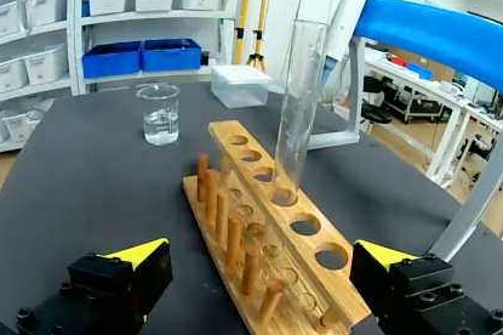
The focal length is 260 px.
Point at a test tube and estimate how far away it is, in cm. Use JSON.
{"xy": [308, 40], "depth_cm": 13.2}
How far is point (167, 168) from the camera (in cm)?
34.3
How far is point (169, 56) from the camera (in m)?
1.55
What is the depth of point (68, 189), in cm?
26.7
